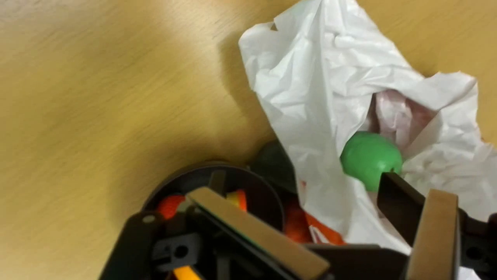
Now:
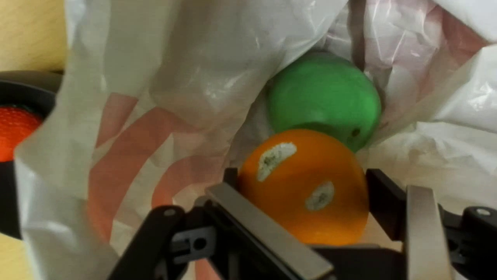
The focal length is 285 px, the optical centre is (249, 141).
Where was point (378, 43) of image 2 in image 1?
[386, 120]
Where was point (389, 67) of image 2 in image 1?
[394, 130]
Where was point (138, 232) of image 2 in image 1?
on the gripper
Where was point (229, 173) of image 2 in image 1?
on the gripper
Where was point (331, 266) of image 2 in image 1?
on the gripper
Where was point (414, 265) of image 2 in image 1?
on the gripper
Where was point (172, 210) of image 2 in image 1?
on the gripper
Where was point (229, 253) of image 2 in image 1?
on the gripper
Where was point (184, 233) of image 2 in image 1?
on the gripper
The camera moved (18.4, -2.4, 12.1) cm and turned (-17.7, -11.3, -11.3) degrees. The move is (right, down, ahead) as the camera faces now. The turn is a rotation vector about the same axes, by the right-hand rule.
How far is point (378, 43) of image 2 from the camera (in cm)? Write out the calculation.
In image 1: (386, 120)
Lens distortion: small
Corrected for the turn = (386, 120) rotated by (17.7, 11.3, 11.3) degrees = (487, 58)
Disparity in x = 487 - 378 = 109 px
Pixels from centre = 487 - 249 = 238 px
Depth = (focal length × move right - pixels from centre × move ahead) / disparity = (285 × 18.4 - 238 × 12.1) / 109 = (5244 - 2879.8) / 109 = 2364.2 / 109 = 21.7 cm
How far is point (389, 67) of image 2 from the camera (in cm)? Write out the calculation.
In image 1: (394, 130)
Lens distortion: small
Corrected for the turn = (394, 130) rotated by (17.7, 11.3, 11.3) degrees = (493, 72)
Disparity in x = 493 - 389 = 104 px
Pixels from centre = 493 - 249 = 244 px
Depth = (focal length × move right - pixels from centre × move ahead) / disparity = (285 × 18.4 - 244 × 12.1) / 104 = (5244 - 2952.4) / 104 = 2291.6 / 104 = 22.0 cm
